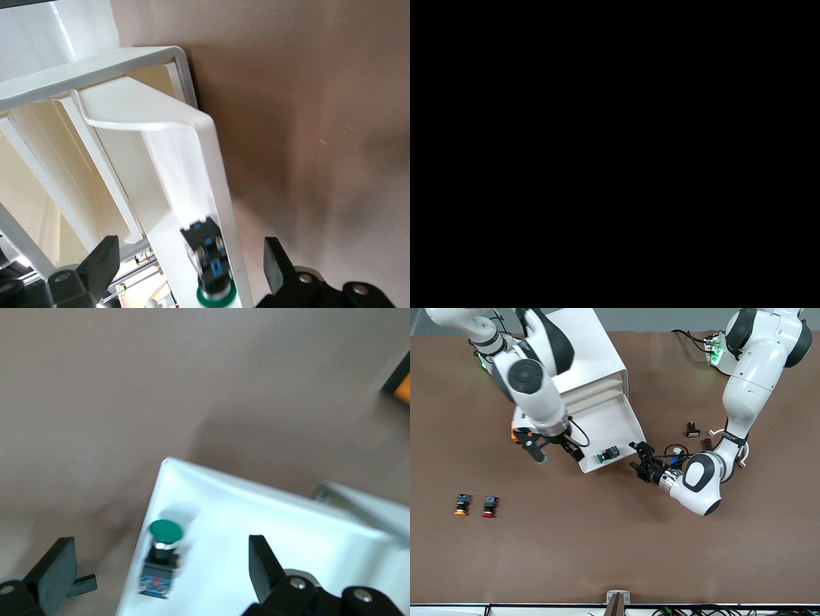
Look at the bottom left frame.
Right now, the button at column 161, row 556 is 17.5 centimeters from the gripper tips.
